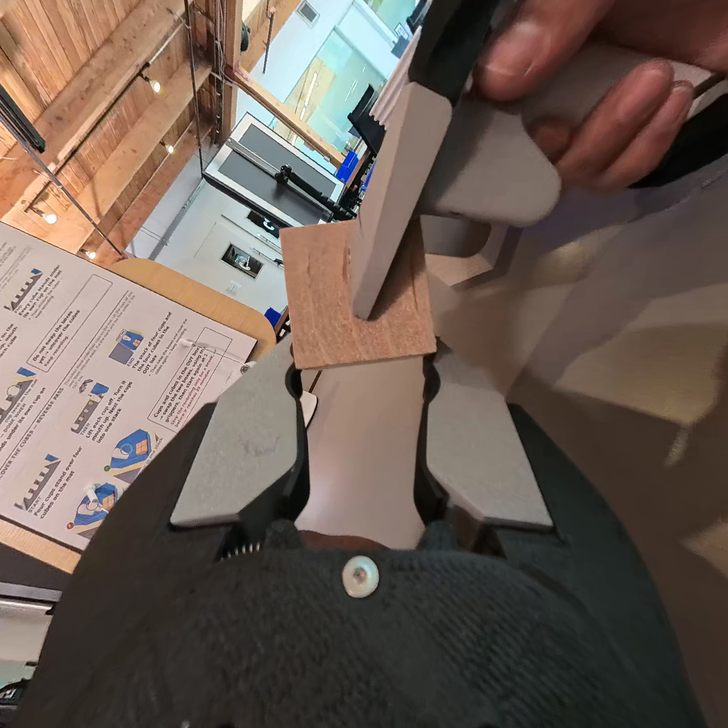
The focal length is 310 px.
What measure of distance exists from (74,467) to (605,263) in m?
0.509

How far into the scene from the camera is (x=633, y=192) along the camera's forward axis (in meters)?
0.168

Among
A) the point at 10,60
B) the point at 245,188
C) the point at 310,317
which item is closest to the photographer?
the point at 310,317

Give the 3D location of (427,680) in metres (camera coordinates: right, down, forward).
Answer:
(0.008, 0.041, 0.040)

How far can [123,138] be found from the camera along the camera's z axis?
428.0cm

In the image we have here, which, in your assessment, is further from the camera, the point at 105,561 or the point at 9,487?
the point at 9,487

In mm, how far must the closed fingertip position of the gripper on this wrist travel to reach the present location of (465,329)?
114

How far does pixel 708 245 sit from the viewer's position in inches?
4.95

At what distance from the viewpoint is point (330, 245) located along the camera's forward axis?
110 mm

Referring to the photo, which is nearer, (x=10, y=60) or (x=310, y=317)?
(x=310, y=317)

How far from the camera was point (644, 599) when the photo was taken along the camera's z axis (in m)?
0.051

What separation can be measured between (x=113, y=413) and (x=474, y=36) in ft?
1.451

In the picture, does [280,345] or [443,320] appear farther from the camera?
[443,320]

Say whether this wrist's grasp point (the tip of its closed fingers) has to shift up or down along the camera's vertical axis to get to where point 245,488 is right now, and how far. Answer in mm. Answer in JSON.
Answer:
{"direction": "down", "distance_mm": 42}

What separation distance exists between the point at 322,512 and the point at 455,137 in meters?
0.287

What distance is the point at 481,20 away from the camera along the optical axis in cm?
7.9

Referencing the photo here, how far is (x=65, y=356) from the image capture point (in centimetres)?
35.9

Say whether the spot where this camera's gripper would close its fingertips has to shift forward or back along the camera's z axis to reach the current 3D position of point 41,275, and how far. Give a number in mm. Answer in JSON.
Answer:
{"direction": "forward", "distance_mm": 227}

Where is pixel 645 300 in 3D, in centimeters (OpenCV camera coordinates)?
(12.5, -2.8, 13.6)

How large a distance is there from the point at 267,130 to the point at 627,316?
100.0cm

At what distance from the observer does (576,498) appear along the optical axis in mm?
66

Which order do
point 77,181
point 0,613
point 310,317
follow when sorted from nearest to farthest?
point 310,317 < point 77,181 < point 0,613

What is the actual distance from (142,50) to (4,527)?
17.086ft

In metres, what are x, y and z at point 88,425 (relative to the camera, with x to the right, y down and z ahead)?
(-0.313, 0.070, 0.347)

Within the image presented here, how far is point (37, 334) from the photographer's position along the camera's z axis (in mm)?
362

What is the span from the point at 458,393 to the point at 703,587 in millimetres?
86

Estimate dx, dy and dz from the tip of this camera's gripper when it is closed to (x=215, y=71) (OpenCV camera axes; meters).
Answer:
(-2.384, -4.679, 4.754)
